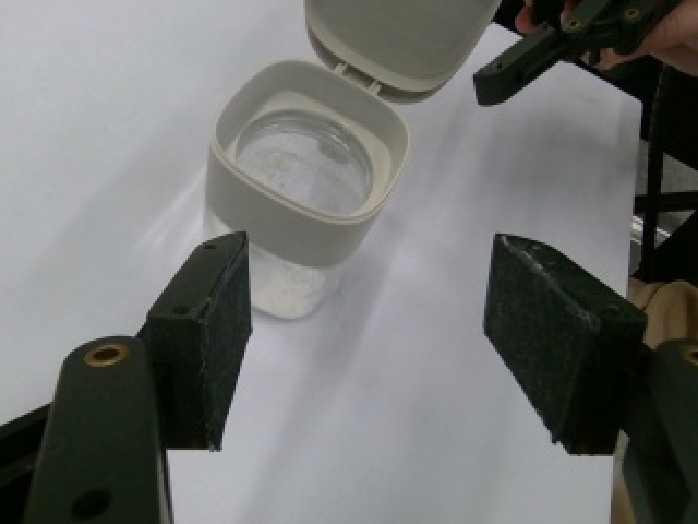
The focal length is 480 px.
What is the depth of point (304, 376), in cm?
24.8
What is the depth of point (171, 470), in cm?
21.2
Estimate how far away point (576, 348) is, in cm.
7.4
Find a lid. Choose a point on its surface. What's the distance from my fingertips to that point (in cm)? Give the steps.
Where the fingertips would meet: at (365, 270), depth: about 11.2 cm
Lid: at (404, 40), depth: about 19.7 cm
Forward = object depth - fingertip depth = 19.7 - 11.2 = 8.5 cm
Right of the fingertips: about 2.4 cm
Down from the fingertips: about -9.4 cm
Total distance = sqrt(forward^2 + right^2 + down^2) = sqrt(8.5^2 + 2.4^2 + (-9.4)^2) = 12.9 cm
